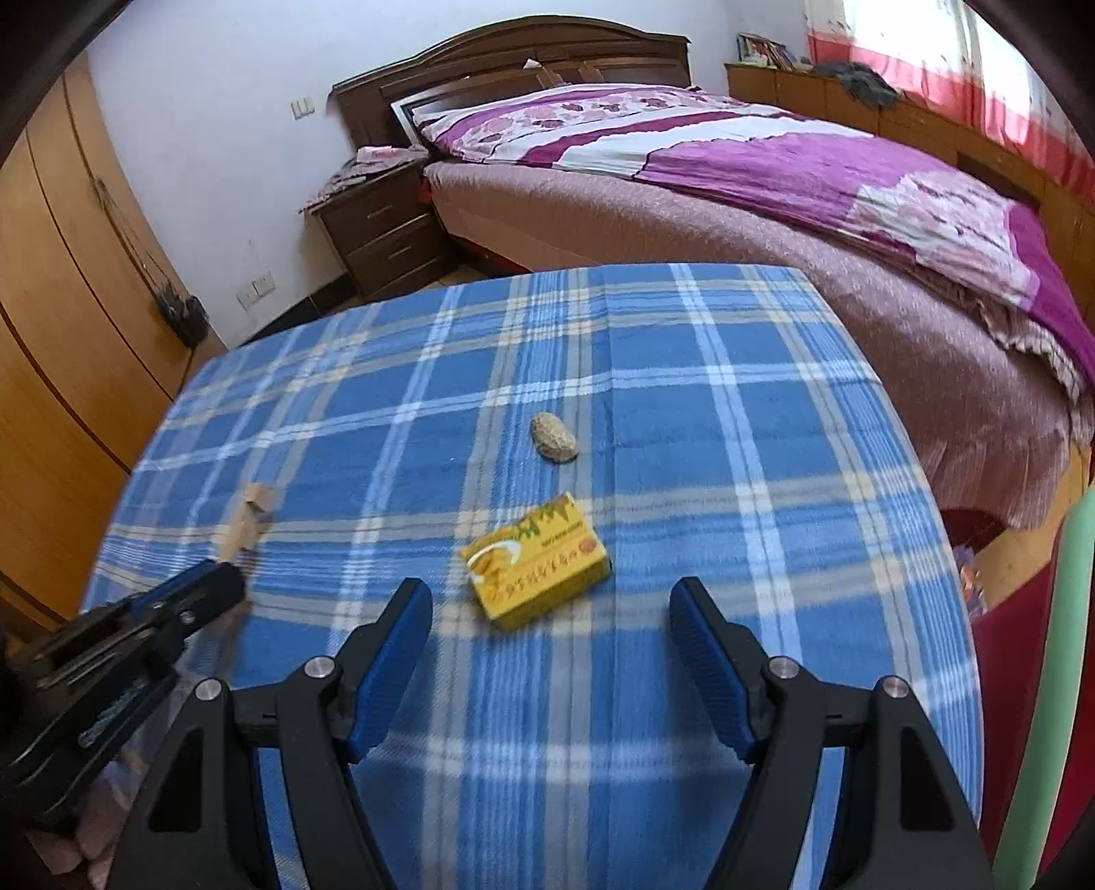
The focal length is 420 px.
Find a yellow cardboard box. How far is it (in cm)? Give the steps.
Location: (538, 562)
Edges: (475, 595), (594, 531)
Size in the image = sqrt((594 - 475)^2 + (595 - 531)^2) = 135 px
Physical size: about 4.1 cm
Depth = focal length * physical size / size in the image = 420 * 4.1 / 135 = 12.8 cm
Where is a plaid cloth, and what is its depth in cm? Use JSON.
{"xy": [719, 425], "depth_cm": 16.3}
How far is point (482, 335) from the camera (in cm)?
23.1
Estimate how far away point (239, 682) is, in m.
0.13
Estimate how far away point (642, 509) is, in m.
0.15
